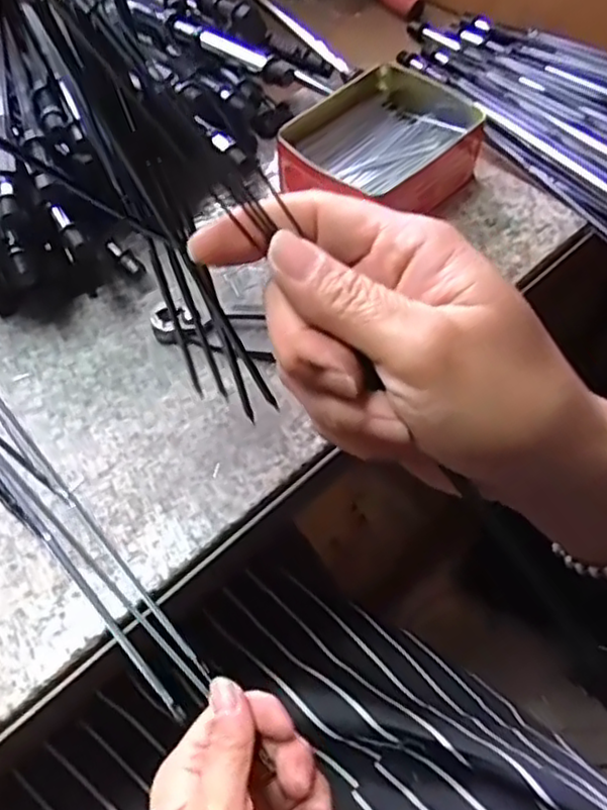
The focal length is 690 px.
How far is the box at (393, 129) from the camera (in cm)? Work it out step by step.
Endpoints: (277, 138), (484, 138)
Real size: about 14.4 cm
Apparent size = 484 - 277 = 207 px
Depth = focal length * real size / apparent size = 690 * 14.4 / 207 = 48.0 cm
